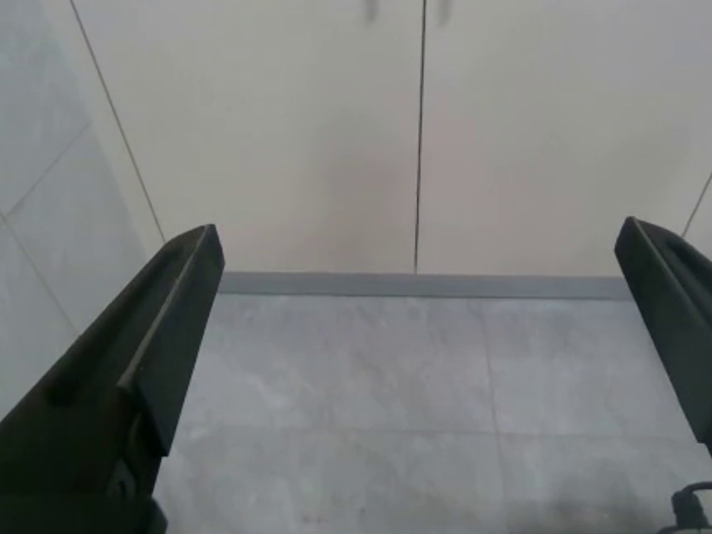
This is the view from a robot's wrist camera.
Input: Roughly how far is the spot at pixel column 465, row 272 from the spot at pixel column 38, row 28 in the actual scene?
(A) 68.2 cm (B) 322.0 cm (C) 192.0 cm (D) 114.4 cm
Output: A
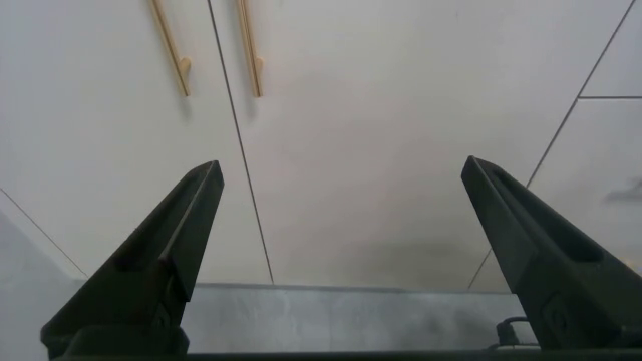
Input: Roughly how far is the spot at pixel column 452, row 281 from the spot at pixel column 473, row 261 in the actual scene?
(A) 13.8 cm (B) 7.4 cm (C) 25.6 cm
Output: B
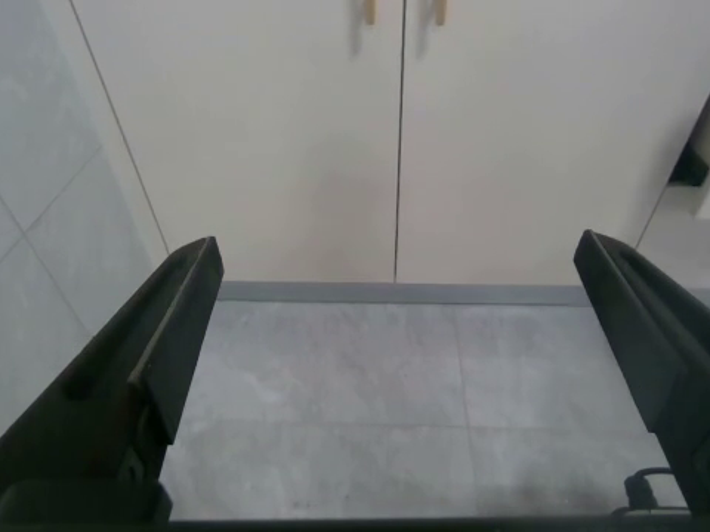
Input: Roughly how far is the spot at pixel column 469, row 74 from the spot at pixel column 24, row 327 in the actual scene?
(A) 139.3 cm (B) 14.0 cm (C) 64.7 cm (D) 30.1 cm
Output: C
